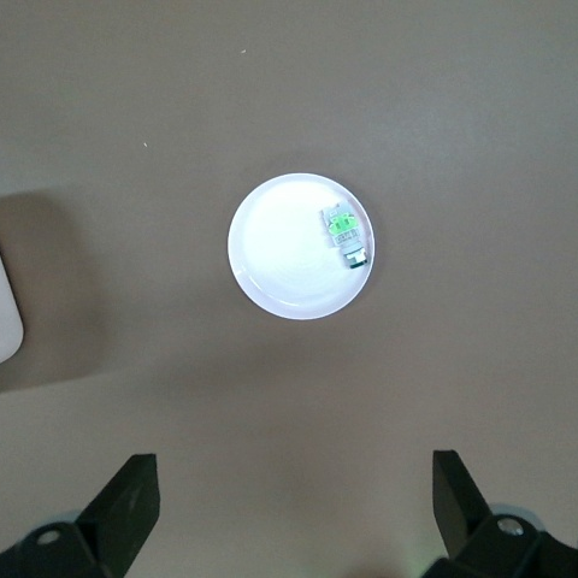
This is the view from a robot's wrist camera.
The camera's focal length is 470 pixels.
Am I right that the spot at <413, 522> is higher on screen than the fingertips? no
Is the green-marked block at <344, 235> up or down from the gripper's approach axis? up
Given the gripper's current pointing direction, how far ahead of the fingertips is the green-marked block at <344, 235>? 41.6 cm
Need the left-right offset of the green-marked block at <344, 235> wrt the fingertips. right by 3.7 cm
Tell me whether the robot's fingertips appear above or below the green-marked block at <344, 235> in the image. below
